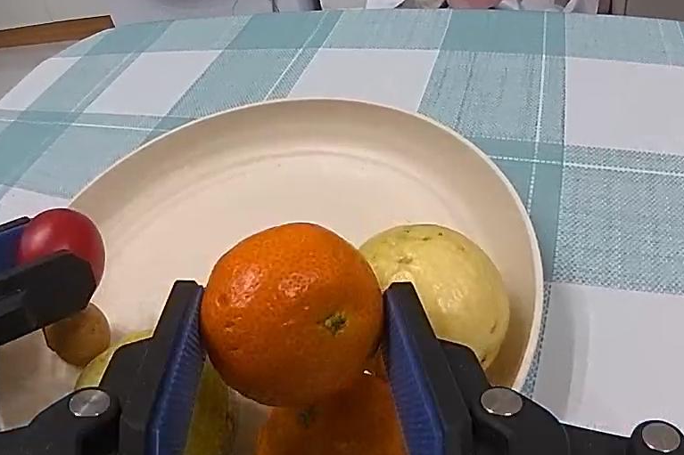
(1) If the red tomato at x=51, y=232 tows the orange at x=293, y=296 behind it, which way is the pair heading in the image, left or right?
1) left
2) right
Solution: 1
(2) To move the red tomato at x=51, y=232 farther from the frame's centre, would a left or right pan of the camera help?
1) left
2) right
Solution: 2
